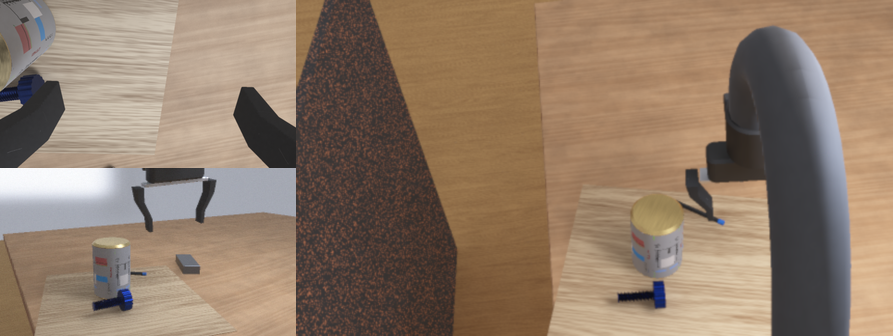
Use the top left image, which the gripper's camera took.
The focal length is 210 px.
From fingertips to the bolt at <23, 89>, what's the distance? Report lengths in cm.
16.8 centimeters
